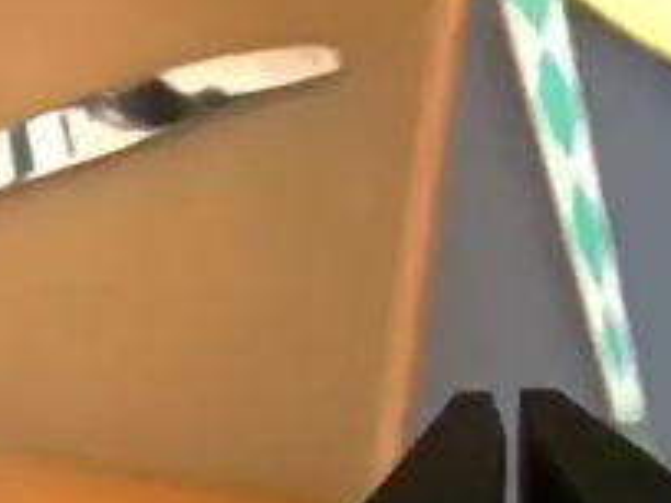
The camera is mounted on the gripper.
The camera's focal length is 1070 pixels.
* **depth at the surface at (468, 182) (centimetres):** 28.7
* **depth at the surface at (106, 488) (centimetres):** 29.4
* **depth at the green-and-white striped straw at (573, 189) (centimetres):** 28.1
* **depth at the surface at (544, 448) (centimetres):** 8.9
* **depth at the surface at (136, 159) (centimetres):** 30.6
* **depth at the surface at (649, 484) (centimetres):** 8.0
